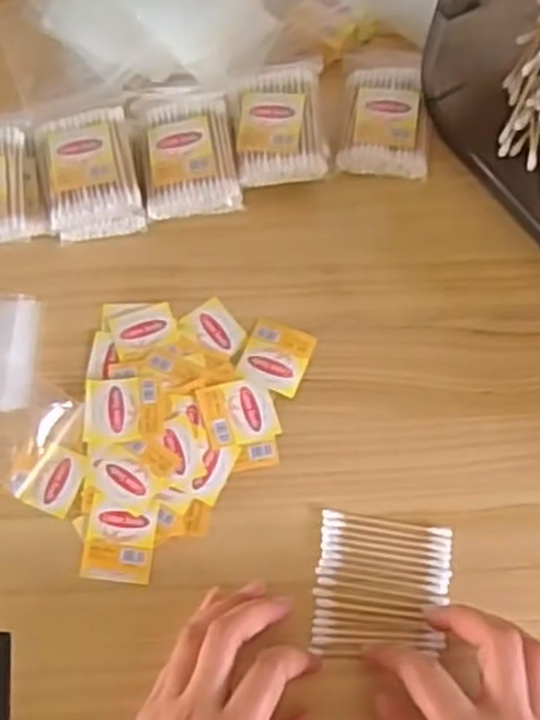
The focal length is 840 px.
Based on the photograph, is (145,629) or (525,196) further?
(525,196)

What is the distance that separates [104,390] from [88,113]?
0.178 metres

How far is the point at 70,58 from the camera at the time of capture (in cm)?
58.0

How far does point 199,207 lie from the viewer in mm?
524

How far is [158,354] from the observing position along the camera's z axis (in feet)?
1.670

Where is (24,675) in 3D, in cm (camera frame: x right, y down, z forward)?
(-13.4, 17.2, 43.8)

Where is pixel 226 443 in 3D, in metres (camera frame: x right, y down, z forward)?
(-0.026, 0.049, 0.485)

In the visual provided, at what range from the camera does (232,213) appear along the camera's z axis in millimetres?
545

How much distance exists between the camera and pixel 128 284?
0.530m

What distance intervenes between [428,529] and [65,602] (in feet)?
0.682

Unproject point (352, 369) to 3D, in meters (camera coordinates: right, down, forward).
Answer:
(0.049, 0.007, 0.507)

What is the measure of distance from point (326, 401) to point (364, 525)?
0.077m

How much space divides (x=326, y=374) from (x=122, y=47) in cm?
26.0

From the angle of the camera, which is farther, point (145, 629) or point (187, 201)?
point (187, 201)

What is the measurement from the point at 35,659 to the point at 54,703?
2.6 centimetres

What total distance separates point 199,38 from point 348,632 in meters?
0.384

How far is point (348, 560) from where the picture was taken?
1.521 ft

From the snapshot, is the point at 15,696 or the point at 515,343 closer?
the point at 15,696

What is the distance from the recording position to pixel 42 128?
0.538 meters

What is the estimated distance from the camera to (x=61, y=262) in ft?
1.741

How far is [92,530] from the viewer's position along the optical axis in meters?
0.468
